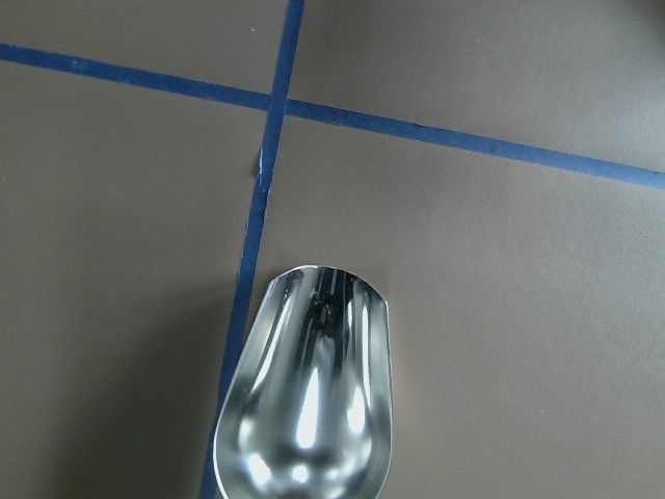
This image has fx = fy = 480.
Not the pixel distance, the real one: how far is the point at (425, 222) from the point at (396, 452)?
They're about 0.146 m apart.
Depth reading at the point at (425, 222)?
0.299 m.
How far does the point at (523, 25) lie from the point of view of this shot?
It's roughly 0.299 m from the lens.
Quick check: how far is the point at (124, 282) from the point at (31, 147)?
My estimate is 0.097 m.
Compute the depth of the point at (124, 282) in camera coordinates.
Close to 0.291 m.
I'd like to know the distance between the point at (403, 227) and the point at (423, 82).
I get 0.090 m.
